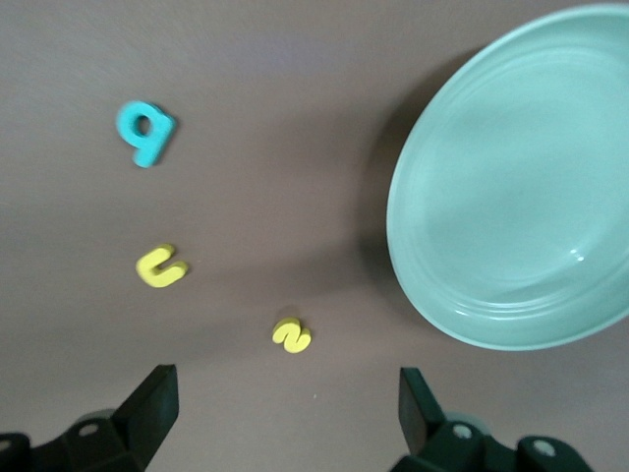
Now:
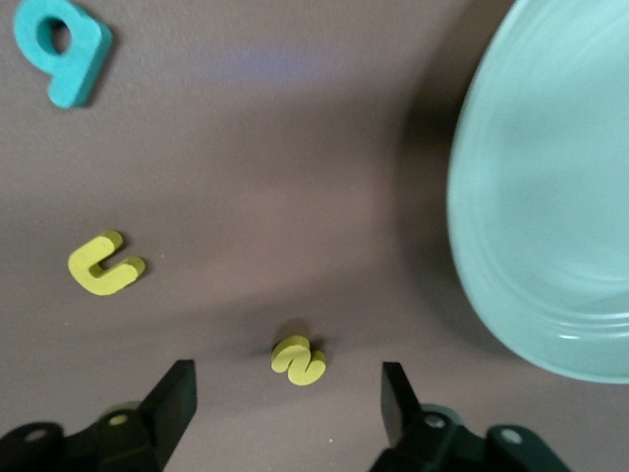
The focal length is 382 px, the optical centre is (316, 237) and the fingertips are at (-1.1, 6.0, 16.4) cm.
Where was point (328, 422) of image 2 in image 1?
[313, 381]
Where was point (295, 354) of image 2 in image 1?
[289, 329]
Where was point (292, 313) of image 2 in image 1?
[287, 300]
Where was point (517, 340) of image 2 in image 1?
[440, 320]
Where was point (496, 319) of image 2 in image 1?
[426, 305]
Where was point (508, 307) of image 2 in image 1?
[436, 297]
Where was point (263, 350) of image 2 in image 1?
[267, 327]
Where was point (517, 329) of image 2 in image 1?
[441, 313]
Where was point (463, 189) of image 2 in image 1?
[399, 218]
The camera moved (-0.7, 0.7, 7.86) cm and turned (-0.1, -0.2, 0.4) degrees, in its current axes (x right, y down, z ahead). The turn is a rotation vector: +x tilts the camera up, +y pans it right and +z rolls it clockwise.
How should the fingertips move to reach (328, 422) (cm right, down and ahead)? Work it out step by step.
In image 1: (313, 381)
Lens distortion: small
With the camera's turn undone = (313, 381) rotated by (0.1, 0.2, -0.4) degrees = (315, 380)
Parallax in y = 380 − 422 = -42 px
Pixels from centre = 380 − 237 = 143 px
Depth = (focal length × move down − pixels from centre × move ahead) / parallax = (382 × 0.7 − 143 × 7.86) / (-42) = (267.4 − 1123.98) / (-42) = -856.58 / (-42) = 20.4 cm
Right of the camera = (x − centre x) × depth / focal length = (328 − 316) × 20.4 / 382 = 0.6 cm
Down from the camera = (y − centre y) × depth / focal length = (422 − 237) × 20.4 / 382 = 9.9 cm
Offset = (right, down, depth) − fingertips = (0.6, 9.9, 20.4) − (-1.1, 6.0, 16.4) = (1.7, 3.9, 4.0) cm
Between the fingers? no
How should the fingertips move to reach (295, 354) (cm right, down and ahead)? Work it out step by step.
In image 1: (289, 329)
Lens distortion: small
With the camera's turn undone = (289, 329) rotated by (0.1, 0.2, -0.4) degrees = (291, 328)
Parallax in y = 328 − 354 = -26 px
Pixels from centre = 328 − 237 = 91 px
Depth = (focal length × move down − pixels from centre × move ahead) / parallax = (382 × 0.7 − 91 × 7.86) / (-26) = (267.4 − 715.26) / (-26) = -447.86 / (-26) = 17.2 cm
Right of the camera = (x − centre x) × depth / focal length = (295 − 316) × 17.2 / 382 = -0.9 cm
Down from the camera = (y − centre y) × depth / focal length = (354 − 237) × 17.2 / 382 = 5.3 cm
Offset = (right, down, depth) − fingertips = (-0.9, 5.3, 17.2) − (-1.1, 6.0, 16.4) = (0.2, -0.7, 0.8) cm
Between the fingers? maybe
